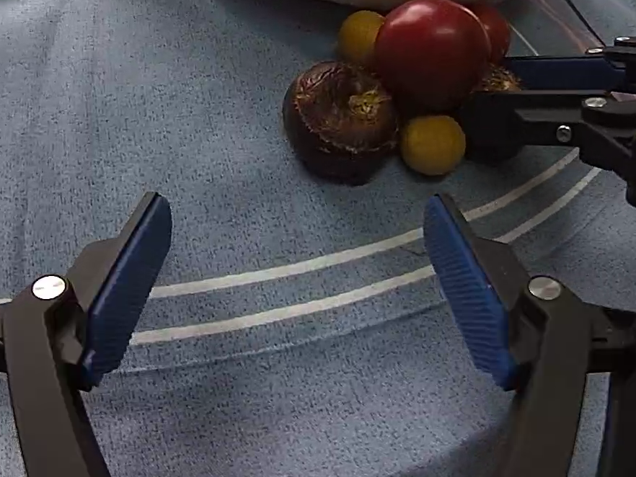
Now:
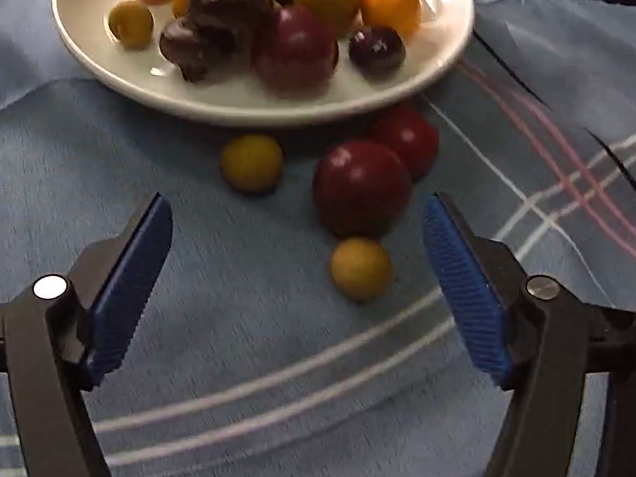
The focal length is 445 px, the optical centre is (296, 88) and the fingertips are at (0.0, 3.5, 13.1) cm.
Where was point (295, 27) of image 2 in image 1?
out of view
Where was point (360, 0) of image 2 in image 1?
out of view
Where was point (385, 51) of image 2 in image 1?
out of view
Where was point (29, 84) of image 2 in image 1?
out of view
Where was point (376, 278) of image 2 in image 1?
[448, 154]
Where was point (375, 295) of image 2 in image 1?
[450, 169]
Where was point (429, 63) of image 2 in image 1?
out of view
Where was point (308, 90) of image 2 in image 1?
out of view
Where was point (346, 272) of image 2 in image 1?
[416, 147]
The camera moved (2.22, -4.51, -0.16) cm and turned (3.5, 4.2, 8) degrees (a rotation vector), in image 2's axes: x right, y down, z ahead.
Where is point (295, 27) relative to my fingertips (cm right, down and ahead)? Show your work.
Same point in image 1: out of view, so can't triangulate
Estimated depth ≈ 20.3 cm
Right of the camera = (x - centre x) * depth / focal length = (295 - 296) * 20.3 / 445 = 0.0 cm
Down from the camera = (y - centre y) * depth / focal length = (27 - 88) * 20.3 / 445 = -2.8 cm
From the fingertips = (right, down, depth) - fingertips = (0.0, -2.8, 20.3) - (0.0, 3.5, 13.1) = (0.0, -6.3, 7.2) cm
Between the fingers? no
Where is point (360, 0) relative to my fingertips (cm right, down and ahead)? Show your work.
Same point in image 1: out of view, so can't triangulate
Estimated depth ≈ 24.9 cm
Right of the camera = (x - centre x) * depth / focal length = (360 - 296) * 24.9 / 445 = 3.6 cm
Down from the camera = (y - centre y) * depth / focal length = (0 - 88) * 24.9 / 445 = -4.9 cm
From the fingertips = (right, down, depth) - fingertips = (3.6, -4.9, 24.9) - (0.0, 3.5, 13.1) = (3.6, -8.4, 11.8) cm
Between the fingers? no
